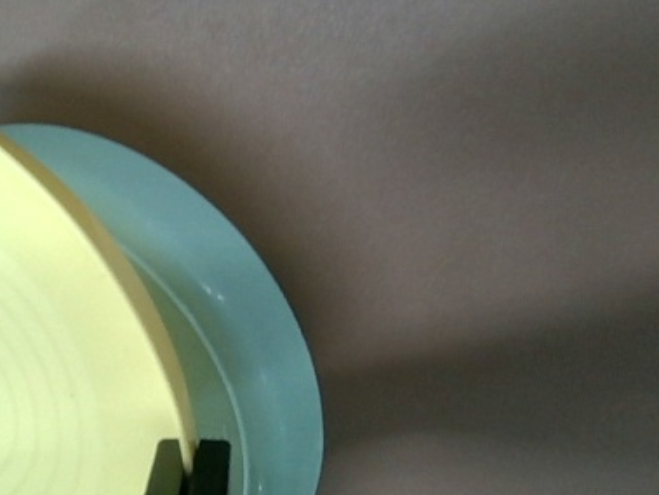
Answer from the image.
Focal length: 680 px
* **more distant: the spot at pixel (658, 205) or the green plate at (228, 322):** the green plate at (228, 322)
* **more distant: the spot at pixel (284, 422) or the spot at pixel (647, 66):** the spot at pixel (284, 422)
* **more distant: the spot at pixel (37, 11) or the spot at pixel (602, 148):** the spot at pixel (37, 11)
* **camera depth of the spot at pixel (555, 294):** 0.170 m
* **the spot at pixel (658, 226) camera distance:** 0.159 m
